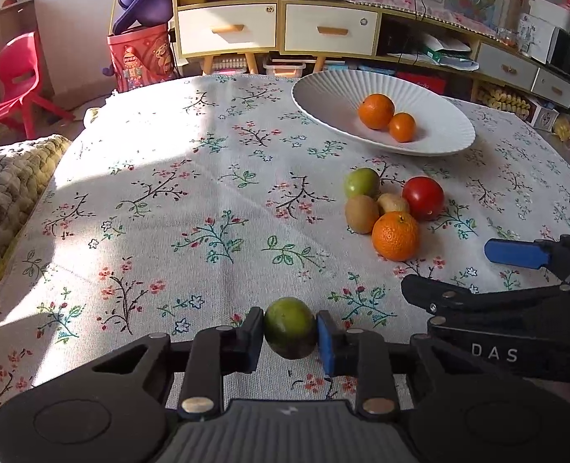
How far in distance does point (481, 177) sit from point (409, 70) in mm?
1177

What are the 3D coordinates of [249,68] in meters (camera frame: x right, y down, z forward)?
(-0.142, -0.660, 1.110)

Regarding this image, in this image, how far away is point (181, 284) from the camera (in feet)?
0.612

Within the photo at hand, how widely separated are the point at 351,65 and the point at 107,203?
123.4 centimetres

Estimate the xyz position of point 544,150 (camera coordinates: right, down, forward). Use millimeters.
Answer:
(463, -152, 390)

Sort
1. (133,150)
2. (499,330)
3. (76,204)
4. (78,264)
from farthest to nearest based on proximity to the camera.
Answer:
1. (133,150)
2. (76,204)
3. (78,264)
4. (499,330)

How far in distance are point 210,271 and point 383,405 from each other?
0.155 metres

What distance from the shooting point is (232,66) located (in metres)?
1.120

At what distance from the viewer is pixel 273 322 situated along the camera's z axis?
5.43 inches

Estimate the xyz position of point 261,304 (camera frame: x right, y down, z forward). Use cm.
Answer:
(-1.4, 4.4, 18.1)

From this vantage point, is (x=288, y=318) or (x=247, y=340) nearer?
(x=247, y=340)

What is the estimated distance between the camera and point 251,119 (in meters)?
0.346

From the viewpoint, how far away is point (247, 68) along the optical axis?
113.7 cm

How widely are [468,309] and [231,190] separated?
0.196 metres

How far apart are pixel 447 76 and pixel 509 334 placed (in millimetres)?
1587

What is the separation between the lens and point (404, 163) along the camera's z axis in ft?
0.953

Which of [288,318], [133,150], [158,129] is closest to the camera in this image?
[288,318]

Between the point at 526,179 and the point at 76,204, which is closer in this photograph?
the point at 76,204

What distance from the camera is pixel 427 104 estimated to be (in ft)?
1.130

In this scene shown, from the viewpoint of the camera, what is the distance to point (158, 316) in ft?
0.550

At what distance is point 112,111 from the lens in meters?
0.349

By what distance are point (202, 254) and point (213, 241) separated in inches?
0.51
